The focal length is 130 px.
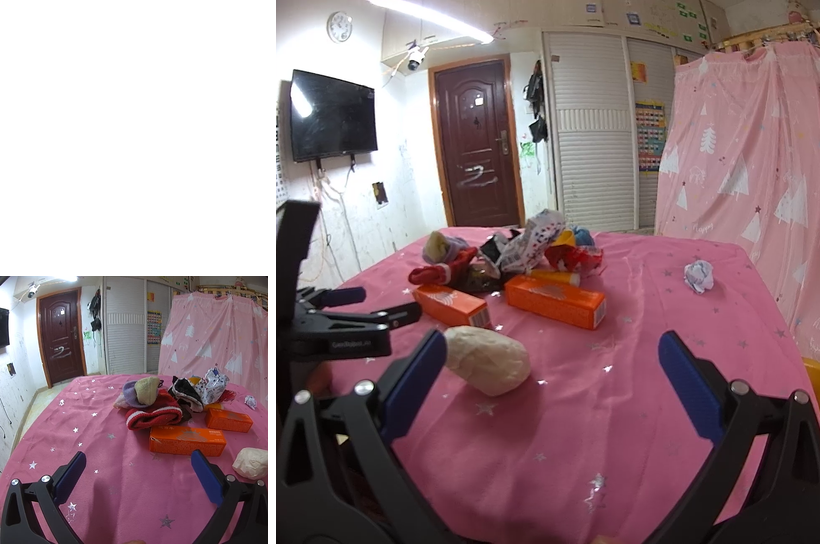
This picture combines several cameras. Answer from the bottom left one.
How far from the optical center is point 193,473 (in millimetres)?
112

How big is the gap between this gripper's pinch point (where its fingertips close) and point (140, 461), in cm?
1.6

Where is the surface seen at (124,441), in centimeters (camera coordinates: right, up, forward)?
(-1.2, -4.0, 15.6)

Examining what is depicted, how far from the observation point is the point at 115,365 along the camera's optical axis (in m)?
2.057

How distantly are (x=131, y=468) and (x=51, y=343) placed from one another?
2.702 meters

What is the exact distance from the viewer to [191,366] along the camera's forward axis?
51.36 inches

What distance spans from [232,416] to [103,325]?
2045mm

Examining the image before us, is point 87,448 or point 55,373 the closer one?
point 87,448

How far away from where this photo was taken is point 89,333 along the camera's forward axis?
201.2 cm

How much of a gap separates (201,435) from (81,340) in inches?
102.56

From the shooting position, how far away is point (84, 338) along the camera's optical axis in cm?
203.8

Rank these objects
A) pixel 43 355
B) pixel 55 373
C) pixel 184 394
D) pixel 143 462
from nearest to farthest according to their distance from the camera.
pixel 143 462 → pixel 184 394 → pixel 43 355 → pixel 55 373

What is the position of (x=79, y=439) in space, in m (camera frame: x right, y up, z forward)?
(-0.076, -0.040, 0.159)

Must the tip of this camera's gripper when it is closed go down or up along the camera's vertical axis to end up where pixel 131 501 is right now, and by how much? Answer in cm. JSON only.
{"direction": "down", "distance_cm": 4.2}

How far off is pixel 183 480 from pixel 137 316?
2.289 metres

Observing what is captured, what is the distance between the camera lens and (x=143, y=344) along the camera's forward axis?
2057mm

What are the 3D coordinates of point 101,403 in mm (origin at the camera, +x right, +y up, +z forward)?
(-61, 13, 233)

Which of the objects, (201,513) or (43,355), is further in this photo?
(43,355)

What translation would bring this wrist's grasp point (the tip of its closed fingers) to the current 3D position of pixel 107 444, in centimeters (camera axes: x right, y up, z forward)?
(-3.7, -0.2, 2.4)

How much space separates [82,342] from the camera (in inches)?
81.53

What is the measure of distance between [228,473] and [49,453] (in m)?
0.227

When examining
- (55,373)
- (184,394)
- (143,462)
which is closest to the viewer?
(143,462)

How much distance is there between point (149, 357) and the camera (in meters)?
2.264

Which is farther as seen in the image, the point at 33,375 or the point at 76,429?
the point at 33,375

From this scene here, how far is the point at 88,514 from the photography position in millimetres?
80

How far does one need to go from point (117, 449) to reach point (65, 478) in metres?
0.082

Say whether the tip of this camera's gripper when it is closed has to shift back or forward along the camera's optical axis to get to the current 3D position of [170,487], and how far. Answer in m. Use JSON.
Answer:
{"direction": "back", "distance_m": 0.026}
